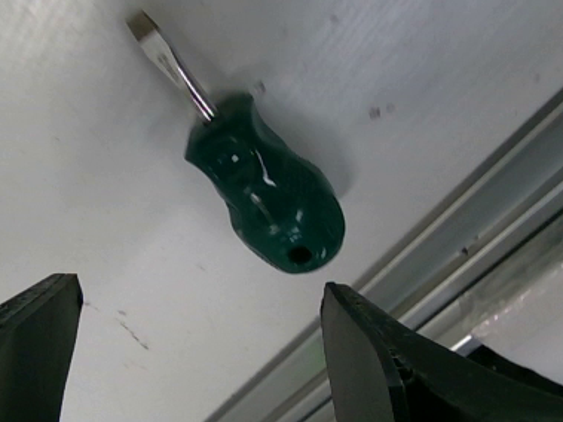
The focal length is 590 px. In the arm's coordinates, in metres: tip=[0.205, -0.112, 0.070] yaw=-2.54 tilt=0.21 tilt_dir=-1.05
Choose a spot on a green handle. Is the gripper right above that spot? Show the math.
Green handle: at (287, 219)
Going straight down, the gripper lands at: (200, 157)
Gap right in the image ≈ 0.027 m
Gap up in the image ≈ -0.001 m
Image right, in the arm's axes = (cos(yaw), sin(yaw)) = (cos(-2.54), sin(-2.54)) = (-0.824, -0.566)
Image up, in the arm's axes = (-sin(yaw), cos(yaw)) = (0.566, -0.824)
Move = gap right · image right + gap up · image up = 0.027 · (-0.824, -0.566) + (-0.001) · (0.566, -0.824) = (-0.023, -0.014) m
Goal = tip + move = (0.205, -0.112) + (-0.023, -0.014) = (0.182, -0.126) m
Length of the move = √((-0.023)² + (-0.014)²) = 0.027 m
Lined up (within 0.02 m)? 0.027 ≥ 0.02, so no
